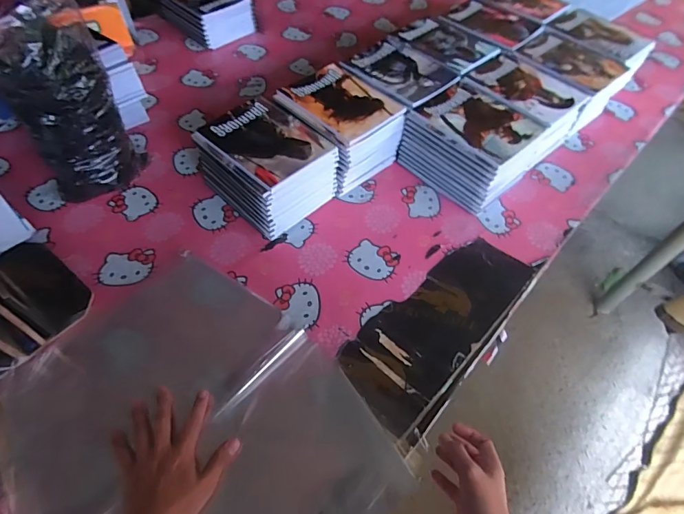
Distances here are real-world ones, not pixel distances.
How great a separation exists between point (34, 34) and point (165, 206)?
1.023 feet

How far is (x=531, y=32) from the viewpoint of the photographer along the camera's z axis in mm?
969

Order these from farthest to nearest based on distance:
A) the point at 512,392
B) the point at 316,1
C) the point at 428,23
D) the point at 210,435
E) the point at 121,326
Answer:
the point at 512,392
the point at 316,1
the point at 428,23
the point at 121,326
the point at 210,435

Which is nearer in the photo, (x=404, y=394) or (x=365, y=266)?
(x=404, y=394)

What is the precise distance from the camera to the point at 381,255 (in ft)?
2.35

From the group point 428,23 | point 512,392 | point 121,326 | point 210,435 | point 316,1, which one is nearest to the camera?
point 210,435

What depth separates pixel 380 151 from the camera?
0.80 m

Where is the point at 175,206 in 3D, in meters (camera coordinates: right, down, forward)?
(-0.314, -0.095, 0.770)

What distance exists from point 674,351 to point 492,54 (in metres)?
1.50

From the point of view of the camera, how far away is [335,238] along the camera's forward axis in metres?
0.74

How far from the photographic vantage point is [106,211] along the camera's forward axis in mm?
758

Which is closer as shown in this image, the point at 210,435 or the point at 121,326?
the point at 210,435

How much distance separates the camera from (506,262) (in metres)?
0.71

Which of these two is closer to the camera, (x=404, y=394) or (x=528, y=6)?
(x=404, y=394)

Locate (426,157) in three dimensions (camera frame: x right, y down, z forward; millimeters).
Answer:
(165, -193, 794)

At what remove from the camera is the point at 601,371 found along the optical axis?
63.00 inches

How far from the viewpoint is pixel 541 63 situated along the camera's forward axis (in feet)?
2.93

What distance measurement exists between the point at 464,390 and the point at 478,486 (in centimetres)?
110.7

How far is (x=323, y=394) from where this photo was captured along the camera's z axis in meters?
0.57

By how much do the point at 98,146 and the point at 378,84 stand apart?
1.722 feet

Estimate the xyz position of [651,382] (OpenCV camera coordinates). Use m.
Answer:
(1.212, 0.492, 1.601)

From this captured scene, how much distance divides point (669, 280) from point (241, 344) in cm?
208.2

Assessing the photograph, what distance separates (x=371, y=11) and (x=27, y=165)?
103.2 centimetres
